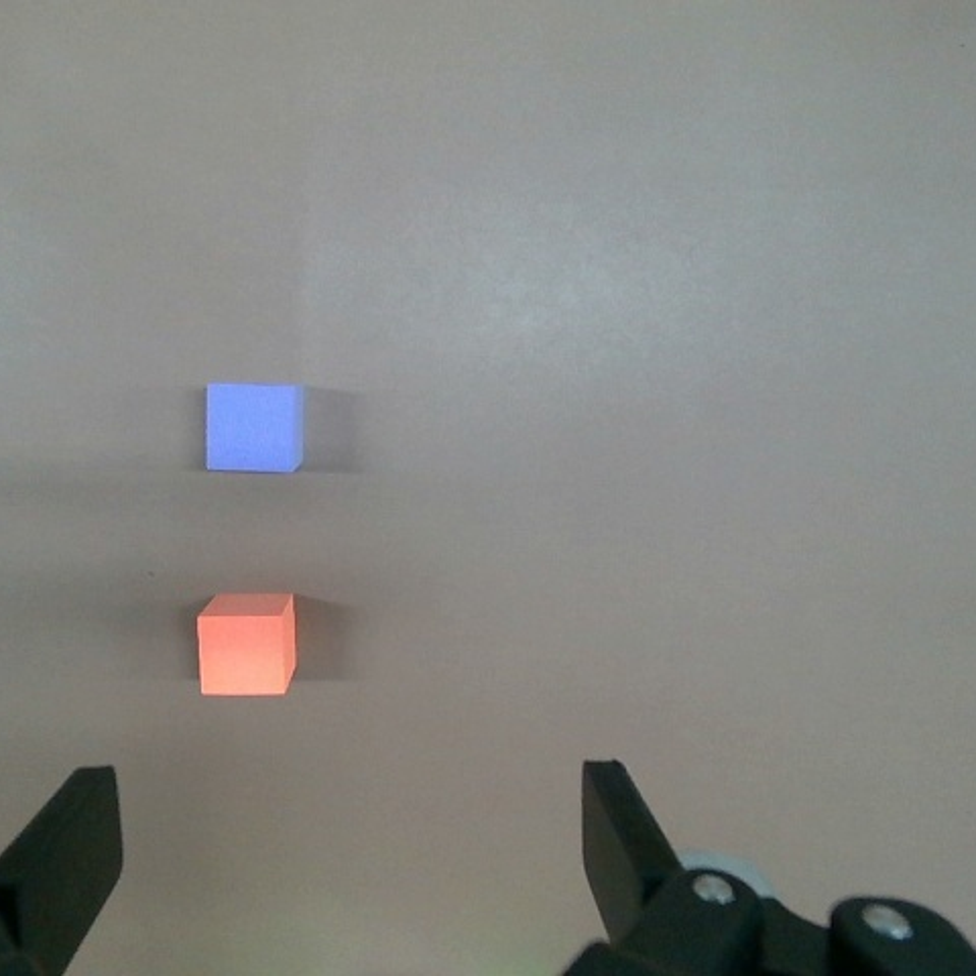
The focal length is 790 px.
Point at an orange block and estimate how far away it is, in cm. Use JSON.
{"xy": [247, 629], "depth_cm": 56.9}
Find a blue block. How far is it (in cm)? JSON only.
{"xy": [257, 421], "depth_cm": 54.3}
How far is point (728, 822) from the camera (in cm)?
65.5
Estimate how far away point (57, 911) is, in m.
0.123
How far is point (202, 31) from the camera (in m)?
0.560
